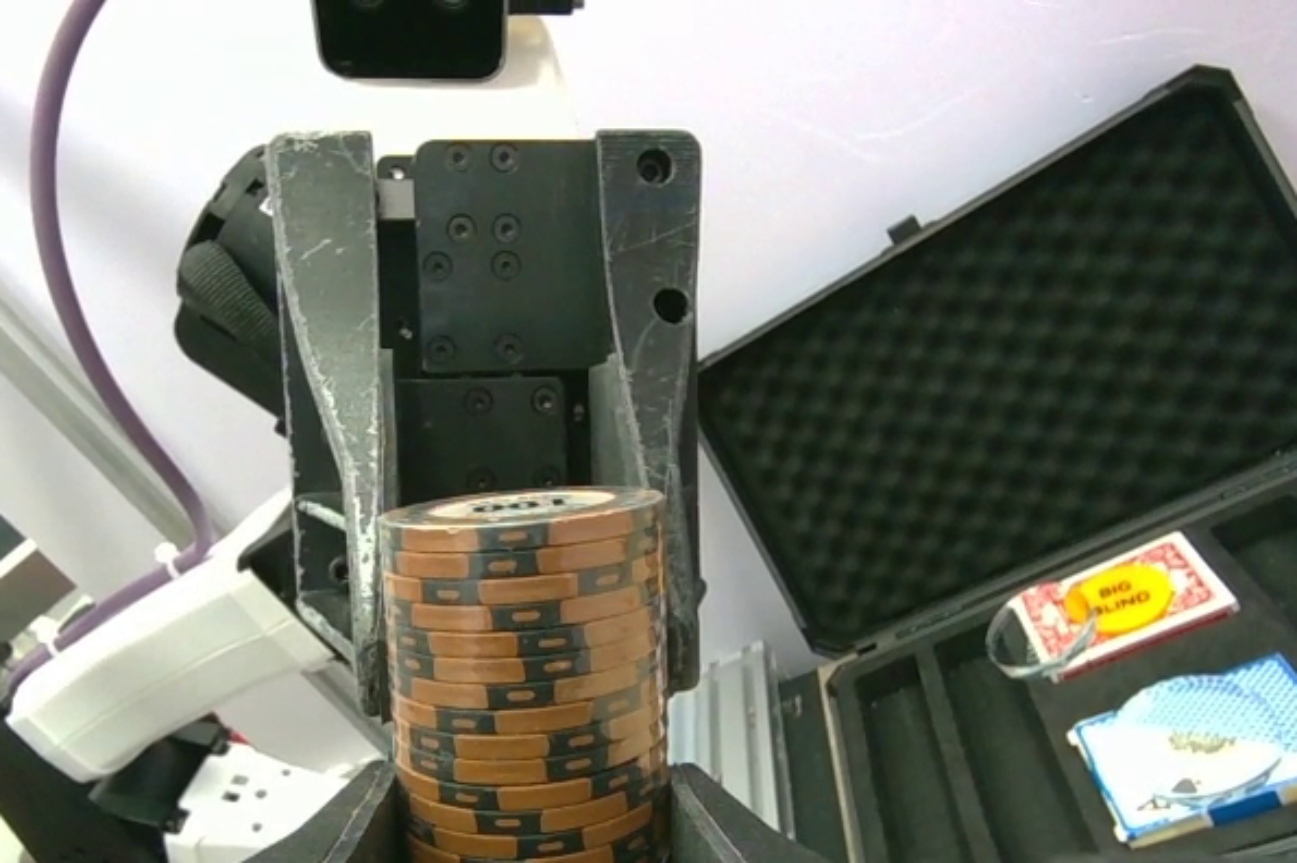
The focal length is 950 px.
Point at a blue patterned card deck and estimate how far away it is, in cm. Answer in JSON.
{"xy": [1219, 746], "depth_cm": 39.2}
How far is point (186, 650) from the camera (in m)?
0.38
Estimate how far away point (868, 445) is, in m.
0.59
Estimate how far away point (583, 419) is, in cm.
20.6
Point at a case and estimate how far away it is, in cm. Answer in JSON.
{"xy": [1091, 375], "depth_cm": 53.2}
